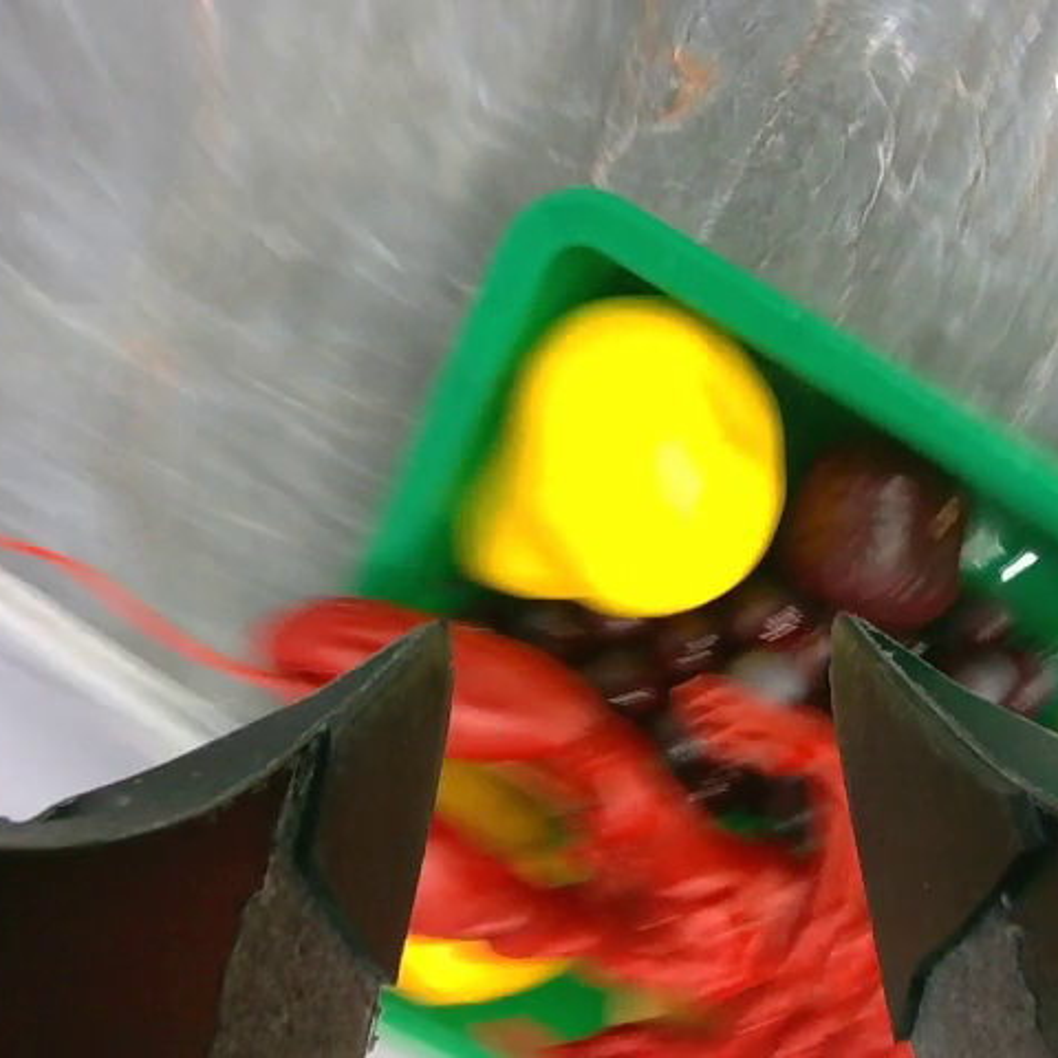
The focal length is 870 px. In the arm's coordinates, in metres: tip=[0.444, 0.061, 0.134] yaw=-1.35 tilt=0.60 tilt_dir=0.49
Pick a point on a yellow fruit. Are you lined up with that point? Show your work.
Yellow fruit: at (638, 450)
Where the gripper would land if it went straight down: (678, 555)
Gap right in the image ≈ -0.009 m
Gap up in the image ≈ 0.024 m
Image right, in the arm's axes = (cos(yaw), sin(yaw)) = (cos(-1.35), sin(-1.35)) = (0.219, -0.976)
Image up, in the arm's axes = (-sin(yaw), cos(yaw)) = (0.976, 0.219)
Move = gap right × image right + gap up × image up = -0.009 × (0.219, -0.976) + 0.024 × (0.976, 0.219) = (0.021, 0.014) m
New position = tip + move = (0.444, 0.061) + (0.021, 0.014) = (0.465, 0.075) m
Length of the move = √(0.021² + 0.014²) = 0.025 m
Lined up (within 0.02 m)? 0.025 ≥ 0.02, so no
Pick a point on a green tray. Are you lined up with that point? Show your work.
Green tray: at (594, 223)
Where the gripper would land if it went straight down: (678, 555)
Gap right in the image ≈ -0.018 m
Gap up in the image ≈ 0.070 m
Image right, in the arm's axes = (cos(yaw), sin(yaw)) = (cos(-1.35), sin(-1.35)) = (0.219, -0.976)
Image up, in the arm's axes = (-sin(yaw), cos(yaw)) = (0.976, 0.219)
Move = gap right × image right + gap up × image up = -0.018 × (0.219, -0.976) + 0.070 × (0.976, 0.219) = (0.064, 0.033) m
New position = tip + move = (0.444, 0.061) + (0.064, 0.033) = (0.508, 0.094) m
Length of the move = √(0.064² + 0.033²) = 0.072 m
Lined up (within 0.02 m)? 0.072 ≥ 0.02, so no
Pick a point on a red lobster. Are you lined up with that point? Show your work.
Red lobster: at (594, 907)
Where the gripper would land if it went straight down: (678, 555)
Gap right in the image ≈ -0.020 m
Gap up in the image ≈ -0.092 m
Image right, in the arm's axes = (cos(yaw), sin(yaw)) = (cos(-1.35), sin(-1.35)) = (0.219, -0.976)
Image up, in the arm's axes = (-sin(yaw), cos(yaw)) = (0.976, 0.219)
Move = gap right × image right + gap up × image up = -0.020 × (0.219, -0.976) + (-0.092) × (0.976, 0.219) = (-0.094, -0.001) m
New position = tip + move = (0.444, 0.061) + (-0.094, -0.001) = (0.350, 0.060) m
Length of the move = √((-0.094)² + (-0.001)²) = 0.094 m
Lined up (within 0.02 m)? 0.094 ≥ 0.02, so no
